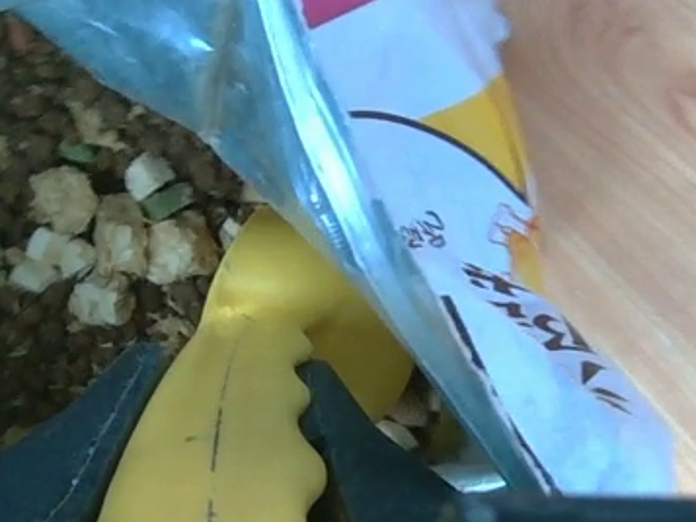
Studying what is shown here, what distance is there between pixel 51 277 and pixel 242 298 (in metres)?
0.090

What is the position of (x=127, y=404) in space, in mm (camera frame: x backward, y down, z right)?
(-114, 20, -31)

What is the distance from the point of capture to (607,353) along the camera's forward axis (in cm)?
32.1

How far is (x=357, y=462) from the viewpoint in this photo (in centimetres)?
9.4

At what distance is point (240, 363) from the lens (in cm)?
12.2

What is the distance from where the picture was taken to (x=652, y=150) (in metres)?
0.310

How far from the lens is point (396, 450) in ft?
0.324

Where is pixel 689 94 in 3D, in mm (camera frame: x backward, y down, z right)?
(-305, -58, 117)

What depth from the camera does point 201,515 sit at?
73 millimetres

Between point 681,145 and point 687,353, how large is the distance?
0.075m

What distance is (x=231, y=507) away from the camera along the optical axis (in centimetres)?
7.6

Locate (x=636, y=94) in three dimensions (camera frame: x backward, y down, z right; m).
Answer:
(-0.308, -0.059, 0.101)

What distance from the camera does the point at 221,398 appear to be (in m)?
0.105

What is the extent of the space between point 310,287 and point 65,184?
0.294ft

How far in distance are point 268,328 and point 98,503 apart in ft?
0.221

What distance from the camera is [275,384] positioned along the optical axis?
4.53 inches

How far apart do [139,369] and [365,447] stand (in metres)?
0.049

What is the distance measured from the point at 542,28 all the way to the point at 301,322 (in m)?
0.197
